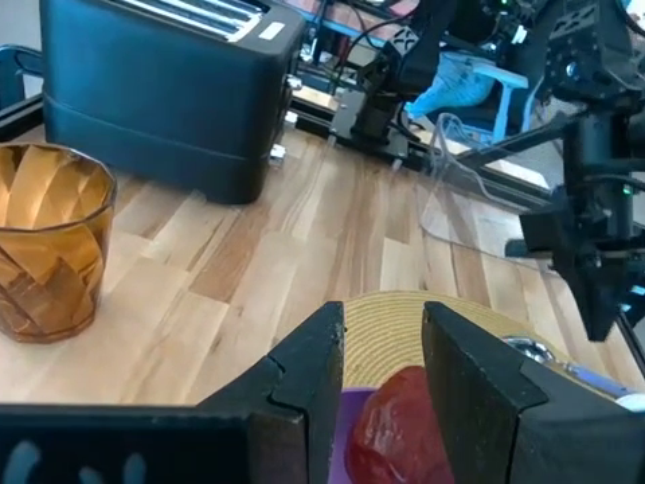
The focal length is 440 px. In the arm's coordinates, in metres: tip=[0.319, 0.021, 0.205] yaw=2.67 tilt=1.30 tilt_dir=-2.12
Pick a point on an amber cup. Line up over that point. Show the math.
Amber cup: pixel (22, 195)
Spot straight below the gripper: below the picture
Error right in the picture ≈ -0.205 m
Error up in the picture ≈ 0.179 m
Picture right, in the arm's axes = (cos(yaw), sin(yaw)) = (cos(2.67), sin(2.67)) = (-0.891, 0.454)
Picture up, in the arm's axes = (-sin(yaw), cos(yaw)) = (-0.454, -0.891)
Move = error right × picture right + error up × picture up = -0.205 × (-0.891, 0.454) + 0.179 × (-0.454, -0.891) = (0.101, -0.253) m
Goal = tip + move = (0.319, 0.021) + (0.101, -0.253) = (0.420, -0.232) m
Distance to move = √(0.101² + (-0.253)²) = 0.272 m
Already lined up (within 0.02 m)? 0.272 ≥ 0.02, so no
